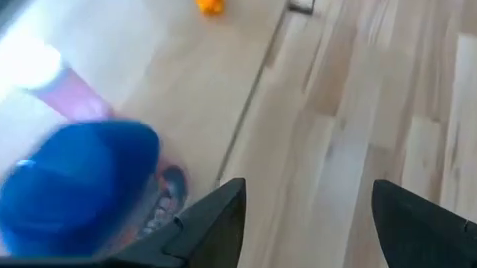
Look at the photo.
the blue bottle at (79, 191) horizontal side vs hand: left
